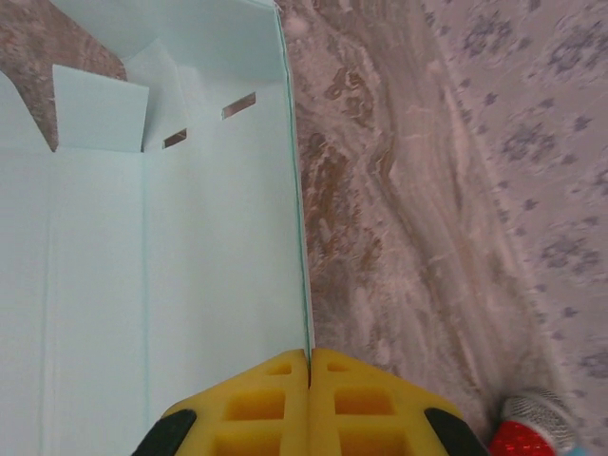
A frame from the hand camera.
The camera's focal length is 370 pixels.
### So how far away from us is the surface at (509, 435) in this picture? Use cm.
Roughly 27.1 centimetres from the viewpoint.

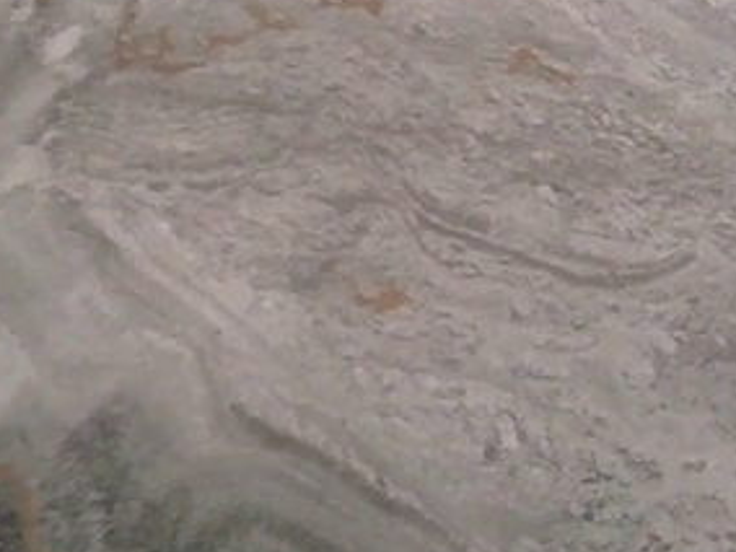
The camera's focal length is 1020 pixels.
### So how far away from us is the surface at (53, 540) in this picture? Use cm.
Roughly 15.2 centimetres from the viewpoint.

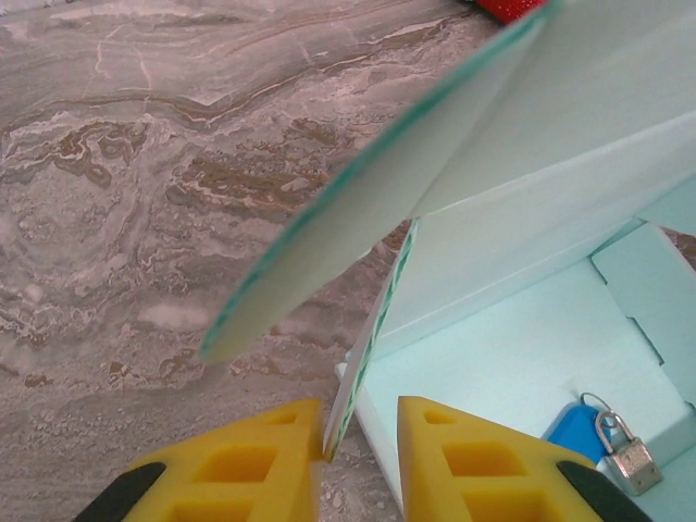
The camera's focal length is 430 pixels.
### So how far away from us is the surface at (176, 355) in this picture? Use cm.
Roughly 19.9 centimetres from the viewpoint.

